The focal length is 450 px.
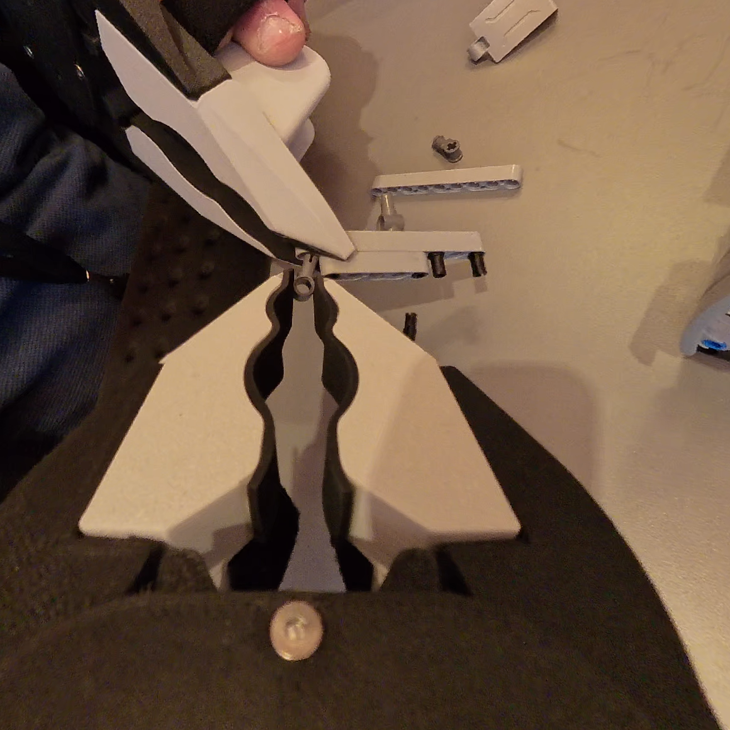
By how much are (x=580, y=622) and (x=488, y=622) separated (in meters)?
0.014

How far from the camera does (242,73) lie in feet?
0.441

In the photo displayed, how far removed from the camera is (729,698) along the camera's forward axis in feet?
0.469

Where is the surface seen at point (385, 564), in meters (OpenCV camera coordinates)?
(0.002, 0.031, 0.077)

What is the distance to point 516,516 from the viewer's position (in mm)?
72

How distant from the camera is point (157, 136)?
14.6 centimetres

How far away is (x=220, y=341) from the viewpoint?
97mm

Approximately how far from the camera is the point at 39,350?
0.233 metres

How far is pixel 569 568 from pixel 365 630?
0.099 ft

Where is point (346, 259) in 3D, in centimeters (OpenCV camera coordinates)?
(-0.8, -3.6, 14.6)

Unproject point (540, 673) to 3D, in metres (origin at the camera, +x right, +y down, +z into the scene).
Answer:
(0.017, 0.031, 0.053)

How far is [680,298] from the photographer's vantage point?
0.173 meters

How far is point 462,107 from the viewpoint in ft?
0.756

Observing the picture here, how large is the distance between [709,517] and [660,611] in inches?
4.36

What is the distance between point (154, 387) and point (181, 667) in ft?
0.165

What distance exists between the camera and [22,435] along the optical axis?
23.7cm
